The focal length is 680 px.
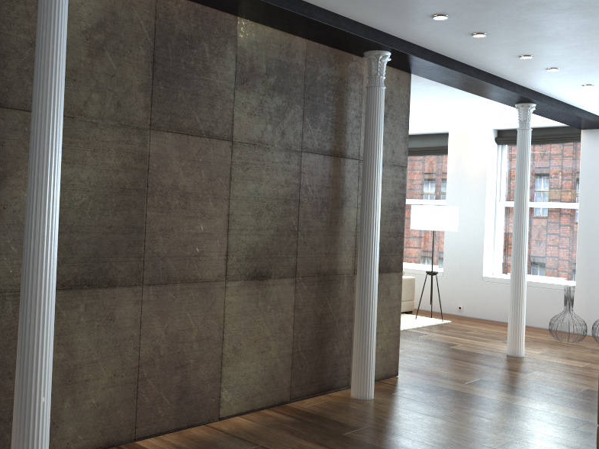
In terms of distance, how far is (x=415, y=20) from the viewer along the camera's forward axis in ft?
16.6

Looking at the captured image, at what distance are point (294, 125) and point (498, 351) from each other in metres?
4.37

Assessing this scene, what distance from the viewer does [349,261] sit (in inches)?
233

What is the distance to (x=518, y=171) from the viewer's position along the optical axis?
790 centimetres

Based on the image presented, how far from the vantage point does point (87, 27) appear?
12.8ft

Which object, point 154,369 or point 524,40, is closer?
point 154,369

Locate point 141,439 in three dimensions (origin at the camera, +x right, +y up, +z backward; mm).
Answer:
(-1023, -1391, -4379)

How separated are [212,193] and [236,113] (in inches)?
24.5

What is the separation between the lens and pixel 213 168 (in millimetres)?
4703

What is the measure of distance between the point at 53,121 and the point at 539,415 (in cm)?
429

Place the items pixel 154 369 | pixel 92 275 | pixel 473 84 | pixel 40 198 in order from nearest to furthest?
pixel 40 198 < pixel 92 275 < pixel 154 369 < pixel 473 84

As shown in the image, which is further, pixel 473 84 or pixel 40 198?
pixel 473 84

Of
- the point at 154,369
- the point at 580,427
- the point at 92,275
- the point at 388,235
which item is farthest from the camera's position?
the point at 388,235

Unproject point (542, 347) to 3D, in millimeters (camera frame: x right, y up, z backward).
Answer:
(2986, -1515, -8539)

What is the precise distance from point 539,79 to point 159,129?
14.4 feet

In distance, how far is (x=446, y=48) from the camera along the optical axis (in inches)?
231

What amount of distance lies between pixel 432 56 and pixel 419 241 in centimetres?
624

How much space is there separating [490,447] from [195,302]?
2.21m

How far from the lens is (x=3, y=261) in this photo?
3.61 m

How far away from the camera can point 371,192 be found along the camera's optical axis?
566cm

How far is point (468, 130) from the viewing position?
10937 millimetres

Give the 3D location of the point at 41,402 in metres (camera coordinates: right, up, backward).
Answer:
(-1.34, -0.93, -3.49)

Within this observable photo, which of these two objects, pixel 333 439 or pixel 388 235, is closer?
pixel 333 439
